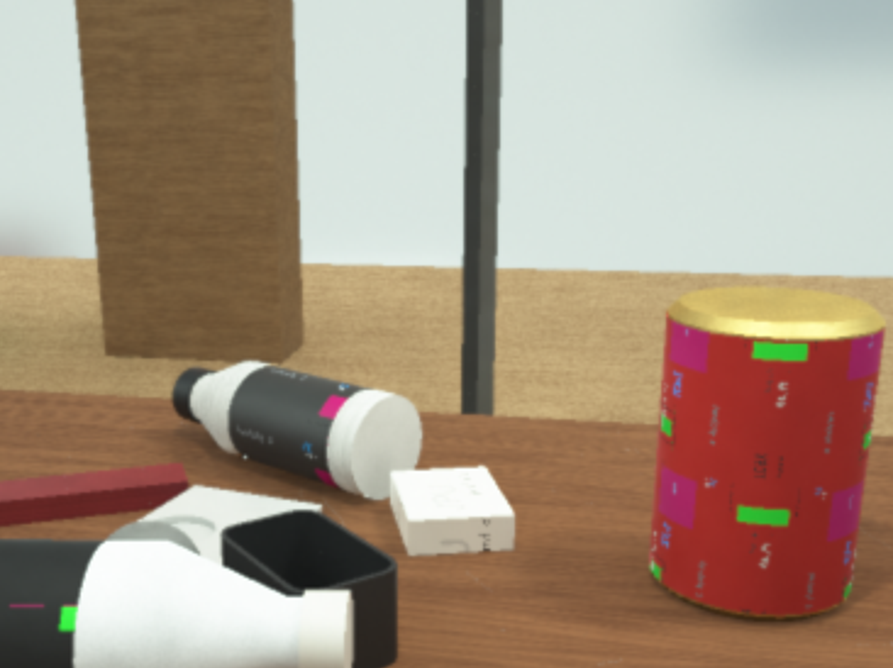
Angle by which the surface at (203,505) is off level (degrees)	2
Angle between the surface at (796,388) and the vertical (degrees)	0
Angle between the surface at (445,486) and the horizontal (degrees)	0
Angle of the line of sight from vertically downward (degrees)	77
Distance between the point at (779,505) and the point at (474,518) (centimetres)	12.2
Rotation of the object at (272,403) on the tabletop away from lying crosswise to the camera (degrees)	38
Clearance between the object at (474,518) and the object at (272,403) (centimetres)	0.8
